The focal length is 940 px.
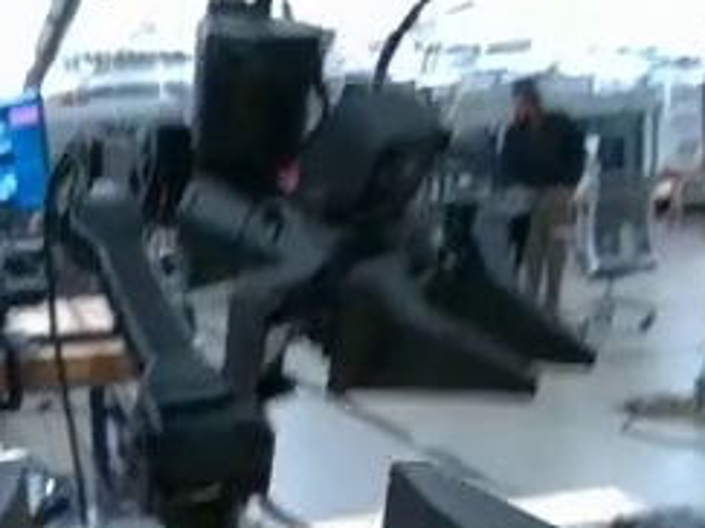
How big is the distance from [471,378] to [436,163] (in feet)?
0.349

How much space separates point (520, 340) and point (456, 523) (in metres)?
0.321

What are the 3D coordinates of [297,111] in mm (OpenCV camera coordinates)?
(-28, -72, 457)

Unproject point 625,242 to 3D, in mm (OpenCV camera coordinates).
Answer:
(1440, -103, 5660)

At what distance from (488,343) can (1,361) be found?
1467 mm

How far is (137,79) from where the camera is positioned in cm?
482.6

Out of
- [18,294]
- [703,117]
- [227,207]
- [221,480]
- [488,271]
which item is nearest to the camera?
[488,271]

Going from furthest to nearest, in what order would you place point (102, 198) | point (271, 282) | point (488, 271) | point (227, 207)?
point (102, 198), point (227, 207), point (488, 271), point (271, 282)

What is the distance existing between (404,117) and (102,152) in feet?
1.179

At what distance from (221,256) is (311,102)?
9.0 cm

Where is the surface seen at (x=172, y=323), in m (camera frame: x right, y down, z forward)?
(-0.123, 0.040, 0.634)

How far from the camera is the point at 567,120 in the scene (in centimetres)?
531.0

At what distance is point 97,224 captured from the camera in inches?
27.74

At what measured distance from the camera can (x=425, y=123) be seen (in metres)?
0.424

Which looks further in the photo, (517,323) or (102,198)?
(102,198)

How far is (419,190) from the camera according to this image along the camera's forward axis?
0.439 meters

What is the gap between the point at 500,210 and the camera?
45.9cm

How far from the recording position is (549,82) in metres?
5.274

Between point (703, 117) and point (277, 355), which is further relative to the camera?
point (703, 117)

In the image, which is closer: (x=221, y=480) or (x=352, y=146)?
(x=352, y=146)

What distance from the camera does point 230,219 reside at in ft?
1.561

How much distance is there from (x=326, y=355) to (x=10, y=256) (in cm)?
156.3

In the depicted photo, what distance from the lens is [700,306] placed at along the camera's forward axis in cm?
564.1
